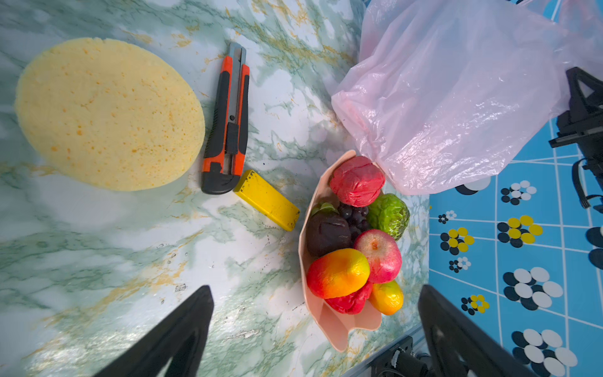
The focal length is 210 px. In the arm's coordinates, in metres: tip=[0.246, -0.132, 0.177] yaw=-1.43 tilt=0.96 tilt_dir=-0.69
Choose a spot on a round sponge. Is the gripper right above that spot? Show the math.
Round sponge: pixel (107, 114)
Where the gripper would land: (189, 245)
Offset right in the picture: about -0.067 m
Offset up in the picture: about 0.096 m
Picture right, in the arm's axes = (cos(yaw), sin(yaw)) = (cos(-1.43), sin(-1.43)) = (0.140, -0.990)
Picture up, in the arm's axes = (-sin(yaw), cos(yaw)) = (0.990, 0.140)
Move = offset right * picture right + offset up * picture up = -0.067 * (0.140, -0.990) + 0.096 * (0.990, 0.140) = (0.086, 0.080) m
New position = tip + move = (0.246, -0.132) + (0.086, 0.080) = (0.332, -0.052) m
Distance to move = sqrt(0.086^2 + 0.080^2) = 0.117 m
Lined up (within 0.02 m)? 0.117 >= 0.02, so no
